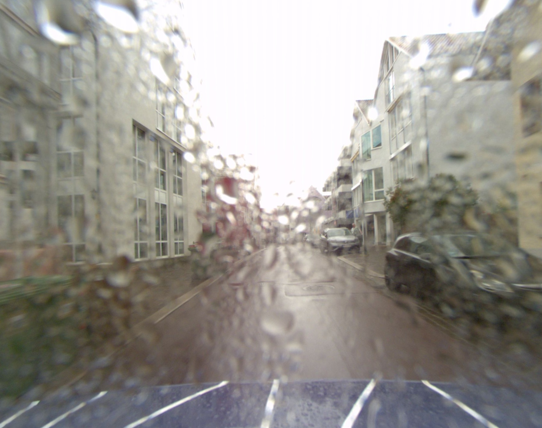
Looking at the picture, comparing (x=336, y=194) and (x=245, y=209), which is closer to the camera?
(x=245, y=209)

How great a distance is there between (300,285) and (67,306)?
6.08 meters

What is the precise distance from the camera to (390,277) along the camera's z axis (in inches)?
271

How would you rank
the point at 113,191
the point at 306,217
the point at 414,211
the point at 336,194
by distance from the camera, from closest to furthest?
1. the point at 113,191
2. the point at 414,211
3. the point at 336,194
4. the point at 306,217

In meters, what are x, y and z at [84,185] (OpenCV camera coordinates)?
(-6.89, -1.00, 10.98)

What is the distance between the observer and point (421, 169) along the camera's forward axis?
1724 centimetres

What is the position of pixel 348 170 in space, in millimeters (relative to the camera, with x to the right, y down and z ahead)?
(10589, -5812, 39497)

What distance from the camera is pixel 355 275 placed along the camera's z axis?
9764 mm

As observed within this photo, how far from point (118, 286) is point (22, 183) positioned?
2.28 meters

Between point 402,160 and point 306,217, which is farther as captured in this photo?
point 306,217

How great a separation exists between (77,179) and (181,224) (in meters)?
6.04

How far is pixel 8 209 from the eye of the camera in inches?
184

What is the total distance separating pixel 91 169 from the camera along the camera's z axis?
11.0m

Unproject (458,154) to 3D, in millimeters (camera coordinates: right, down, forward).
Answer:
(11106, -3490, 17167)

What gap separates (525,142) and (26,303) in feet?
37.3

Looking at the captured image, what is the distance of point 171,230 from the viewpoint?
1490cm

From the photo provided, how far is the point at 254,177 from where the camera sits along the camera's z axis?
42.6 metres

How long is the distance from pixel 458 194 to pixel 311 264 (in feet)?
24.3

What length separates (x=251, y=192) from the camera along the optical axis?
40.8 meters

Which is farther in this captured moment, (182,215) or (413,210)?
(182,215)

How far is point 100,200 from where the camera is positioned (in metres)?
10.8

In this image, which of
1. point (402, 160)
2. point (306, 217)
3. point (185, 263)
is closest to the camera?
point (185, 263)

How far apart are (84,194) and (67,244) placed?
7.46 ft
